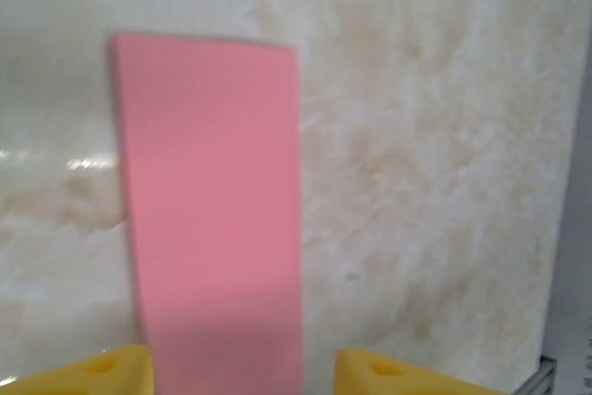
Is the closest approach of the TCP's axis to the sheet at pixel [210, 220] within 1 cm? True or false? false
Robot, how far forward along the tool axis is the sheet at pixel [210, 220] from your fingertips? approx. 10.1 cm
